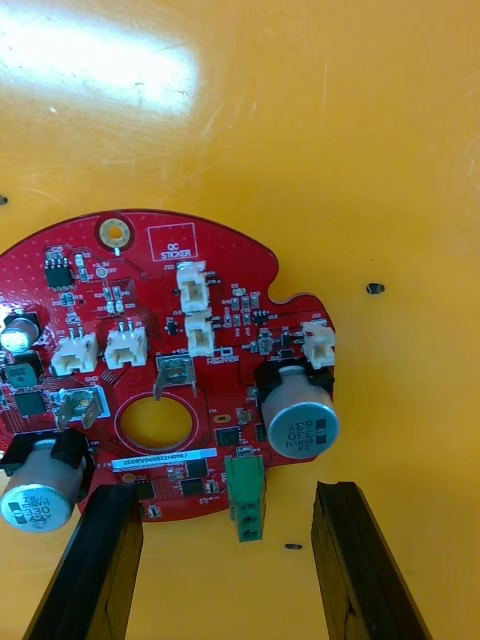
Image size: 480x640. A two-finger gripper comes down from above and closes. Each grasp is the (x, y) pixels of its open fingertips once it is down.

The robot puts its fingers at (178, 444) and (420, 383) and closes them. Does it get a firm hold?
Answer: Yes

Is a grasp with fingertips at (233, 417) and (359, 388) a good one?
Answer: Yes

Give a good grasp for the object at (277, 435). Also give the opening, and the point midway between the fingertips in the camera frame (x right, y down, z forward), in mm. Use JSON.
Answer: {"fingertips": [[215, 417], [379, 371]], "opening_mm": 41, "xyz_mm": [16, 20, 94]}

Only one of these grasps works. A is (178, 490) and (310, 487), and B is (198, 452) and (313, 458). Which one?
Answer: A

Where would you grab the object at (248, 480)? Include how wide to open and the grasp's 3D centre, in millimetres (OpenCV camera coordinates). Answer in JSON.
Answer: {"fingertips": [[188, 497], [298, 495]], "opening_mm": 31, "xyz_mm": [4, 52, 110]}

